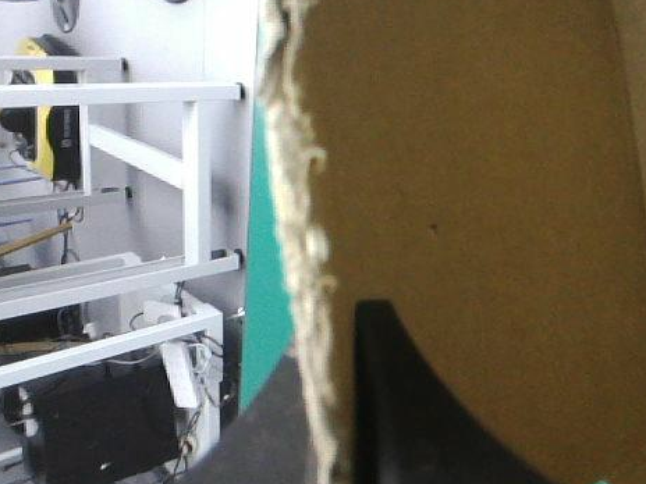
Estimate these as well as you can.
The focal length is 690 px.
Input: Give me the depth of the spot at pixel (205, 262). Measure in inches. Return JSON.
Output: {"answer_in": 109.6}
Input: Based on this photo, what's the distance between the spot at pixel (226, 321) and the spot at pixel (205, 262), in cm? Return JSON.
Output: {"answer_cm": 32.0}
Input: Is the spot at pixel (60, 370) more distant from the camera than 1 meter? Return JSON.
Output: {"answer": true}
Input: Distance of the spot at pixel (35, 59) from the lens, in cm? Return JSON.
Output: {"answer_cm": 332.6}
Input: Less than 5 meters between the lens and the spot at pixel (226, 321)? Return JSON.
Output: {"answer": true}
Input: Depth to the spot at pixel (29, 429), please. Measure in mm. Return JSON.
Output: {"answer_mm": 2601}
